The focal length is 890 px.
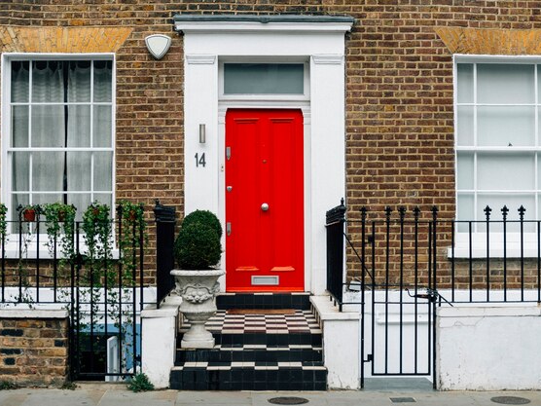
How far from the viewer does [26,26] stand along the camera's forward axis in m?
10.5

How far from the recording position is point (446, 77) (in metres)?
10.6

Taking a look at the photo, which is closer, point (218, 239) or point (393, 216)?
point (218, 239)

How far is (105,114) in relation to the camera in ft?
35.1

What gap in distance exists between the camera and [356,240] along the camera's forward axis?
1047 centimetres

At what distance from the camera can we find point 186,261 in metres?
8.57

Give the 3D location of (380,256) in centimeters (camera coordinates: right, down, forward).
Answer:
(129, 63, 1048)

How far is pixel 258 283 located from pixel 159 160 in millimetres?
1896

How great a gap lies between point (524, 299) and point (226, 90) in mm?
4320

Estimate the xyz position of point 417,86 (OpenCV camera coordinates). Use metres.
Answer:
(1.74, -1.38, 10.60)

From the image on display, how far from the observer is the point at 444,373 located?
28.0 ft

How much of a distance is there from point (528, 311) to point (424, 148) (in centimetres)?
267

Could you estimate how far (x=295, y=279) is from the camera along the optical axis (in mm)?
10775

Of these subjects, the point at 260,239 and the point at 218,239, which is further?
the point at 260,239

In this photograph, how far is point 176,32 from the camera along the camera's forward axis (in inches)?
413

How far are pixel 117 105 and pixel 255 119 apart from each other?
1648 millimetres

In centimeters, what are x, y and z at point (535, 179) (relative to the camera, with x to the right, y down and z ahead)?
(321, -28, 1085)

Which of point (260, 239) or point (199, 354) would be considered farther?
point (260, 239)

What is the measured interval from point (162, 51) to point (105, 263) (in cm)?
277

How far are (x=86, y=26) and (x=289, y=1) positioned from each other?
7.91 feet

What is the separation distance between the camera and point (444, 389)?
8548 millimetres
